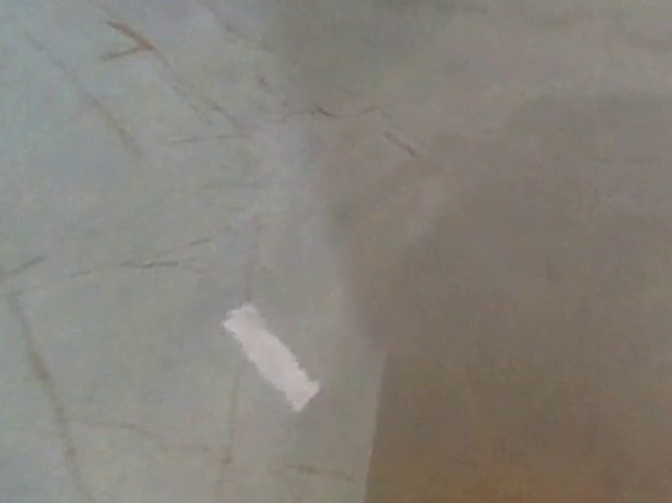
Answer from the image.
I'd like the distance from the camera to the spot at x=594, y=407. 3.8 inches
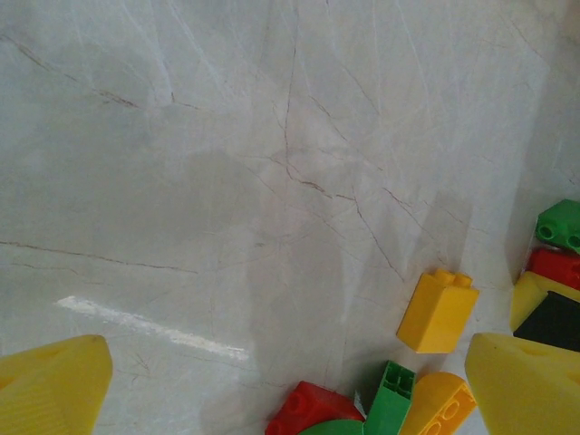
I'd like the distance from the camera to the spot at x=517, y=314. 8.5 inches
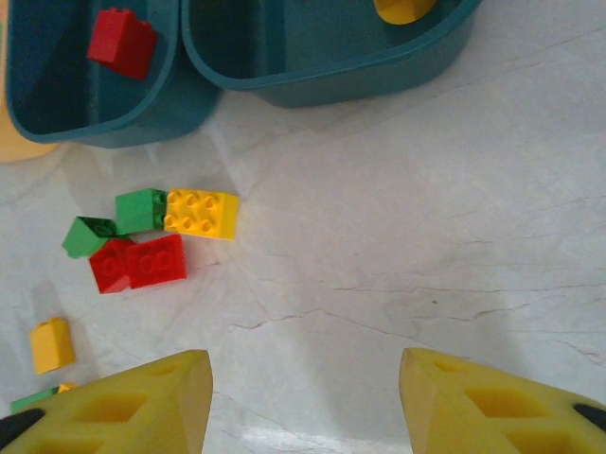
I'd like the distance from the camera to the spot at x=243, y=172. 10.5 inches
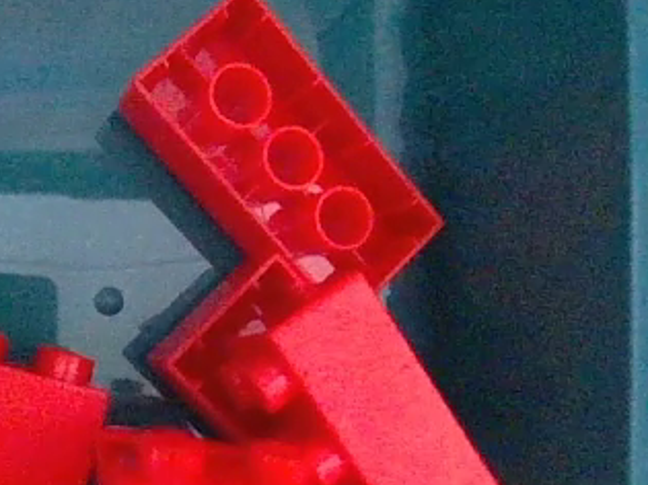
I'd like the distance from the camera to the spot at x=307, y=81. 6.5 inches
